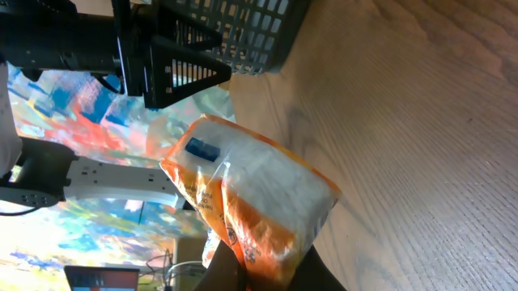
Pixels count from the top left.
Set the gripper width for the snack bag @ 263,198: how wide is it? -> 3.2 cm
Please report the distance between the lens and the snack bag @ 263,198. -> 7.2 cm
